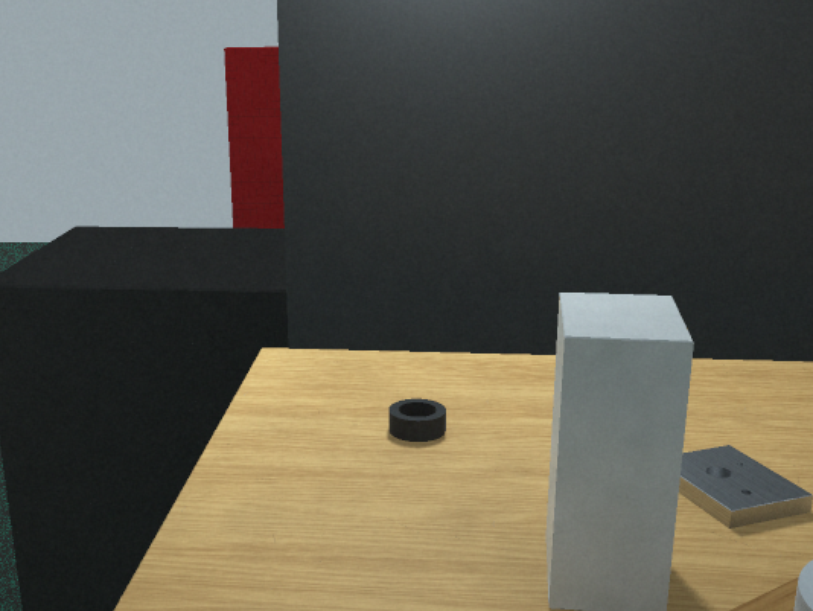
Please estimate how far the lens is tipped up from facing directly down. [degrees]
73

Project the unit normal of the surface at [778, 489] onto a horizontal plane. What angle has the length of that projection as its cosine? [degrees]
90

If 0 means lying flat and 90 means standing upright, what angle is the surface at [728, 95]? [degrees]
90

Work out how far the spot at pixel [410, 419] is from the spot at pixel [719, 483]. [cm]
24

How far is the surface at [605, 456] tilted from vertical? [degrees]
0

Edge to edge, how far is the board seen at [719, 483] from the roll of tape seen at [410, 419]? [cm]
17

